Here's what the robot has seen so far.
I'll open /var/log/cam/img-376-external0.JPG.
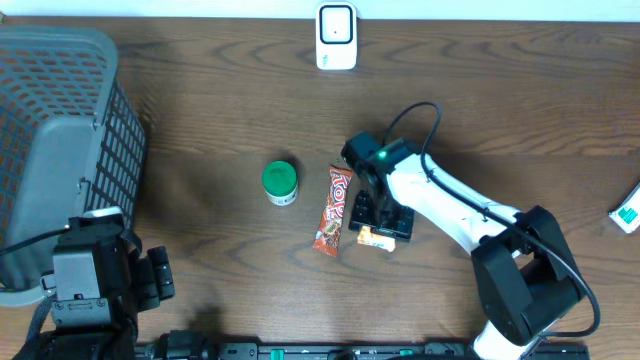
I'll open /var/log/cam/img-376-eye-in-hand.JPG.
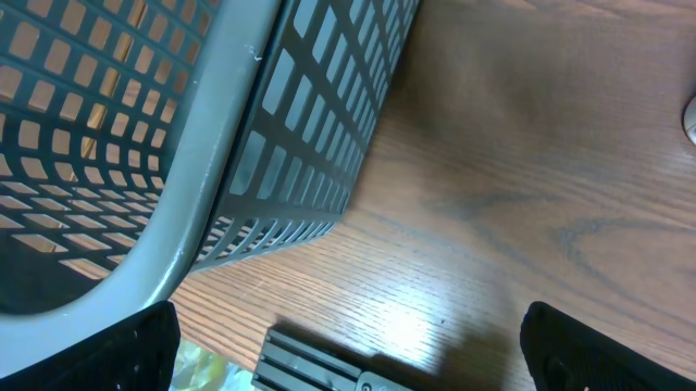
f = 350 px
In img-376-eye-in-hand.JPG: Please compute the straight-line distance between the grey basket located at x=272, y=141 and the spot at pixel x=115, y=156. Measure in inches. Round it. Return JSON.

{"result_in": 10}

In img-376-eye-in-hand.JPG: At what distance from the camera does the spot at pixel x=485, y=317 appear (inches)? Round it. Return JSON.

{"result_in": 13}

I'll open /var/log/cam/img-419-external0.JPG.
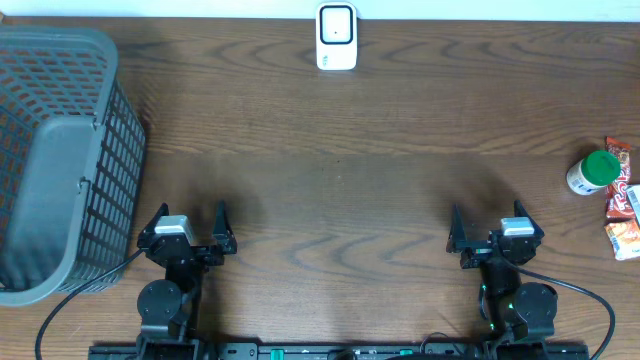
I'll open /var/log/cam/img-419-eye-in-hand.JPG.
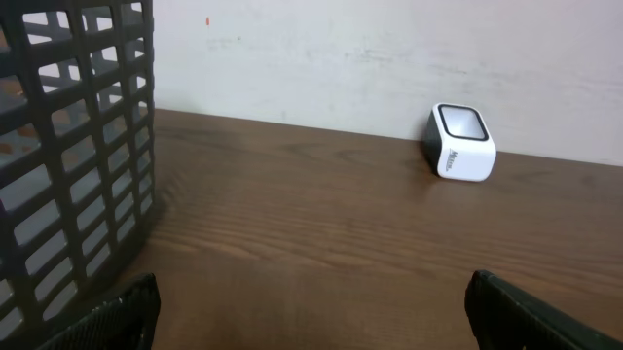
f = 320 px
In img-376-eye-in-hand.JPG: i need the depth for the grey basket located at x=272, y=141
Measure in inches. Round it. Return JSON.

{"result_in": 6}

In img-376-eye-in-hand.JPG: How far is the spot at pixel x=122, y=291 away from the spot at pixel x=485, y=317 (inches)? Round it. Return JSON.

{"result_in": 12}

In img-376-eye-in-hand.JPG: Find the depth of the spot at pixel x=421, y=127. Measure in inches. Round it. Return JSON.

{"result_in": 14}

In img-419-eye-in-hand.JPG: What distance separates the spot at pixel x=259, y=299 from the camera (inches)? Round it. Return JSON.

{"result_in": 11}

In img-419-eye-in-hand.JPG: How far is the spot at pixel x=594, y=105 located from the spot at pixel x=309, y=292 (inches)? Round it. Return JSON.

{"result_in": 24}

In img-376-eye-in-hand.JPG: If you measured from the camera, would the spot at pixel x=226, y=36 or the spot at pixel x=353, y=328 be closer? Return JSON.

{"result": "spot at pixel x=226, y=36"}

